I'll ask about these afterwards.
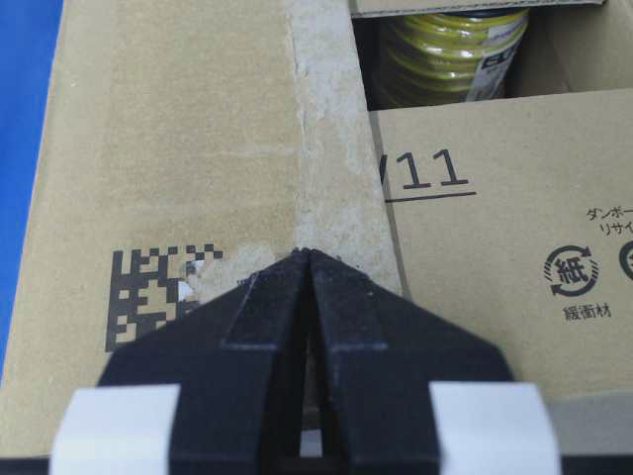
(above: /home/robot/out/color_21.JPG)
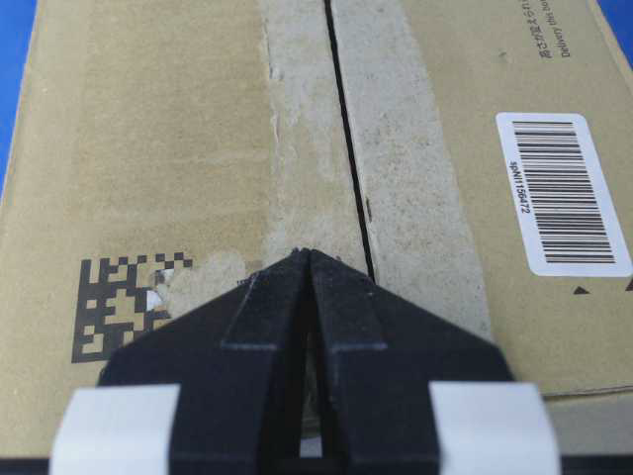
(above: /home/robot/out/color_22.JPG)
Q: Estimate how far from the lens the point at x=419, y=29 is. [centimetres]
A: 17.3 centimetres
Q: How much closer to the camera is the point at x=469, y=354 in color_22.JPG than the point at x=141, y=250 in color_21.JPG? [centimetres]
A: 5.6 centimetres
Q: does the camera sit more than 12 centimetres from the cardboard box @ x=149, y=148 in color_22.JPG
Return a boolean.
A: True
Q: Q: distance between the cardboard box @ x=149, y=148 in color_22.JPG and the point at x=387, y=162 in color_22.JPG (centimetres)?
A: 5.7 centimetres
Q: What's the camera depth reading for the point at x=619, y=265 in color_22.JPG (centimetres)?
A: 13.6 centimetres
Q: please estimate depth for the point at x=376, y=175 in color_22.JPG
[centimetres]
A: 14.9 centimetres
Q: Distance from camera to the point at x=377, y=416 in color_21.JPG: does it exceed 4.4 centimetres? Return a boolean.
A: True
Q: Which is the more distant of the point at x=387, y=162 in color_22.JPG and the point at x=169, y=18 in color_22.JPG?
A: The point at x=169, y=18 in color_22.JPG
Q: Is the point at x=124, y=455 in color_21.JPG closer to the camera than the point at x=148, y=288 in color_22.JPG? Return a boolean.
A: True
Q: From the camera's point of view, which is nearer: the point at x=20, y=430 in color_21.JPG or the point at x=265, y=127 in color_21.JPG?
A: The point at x=20, y=430 in color_21.JPG
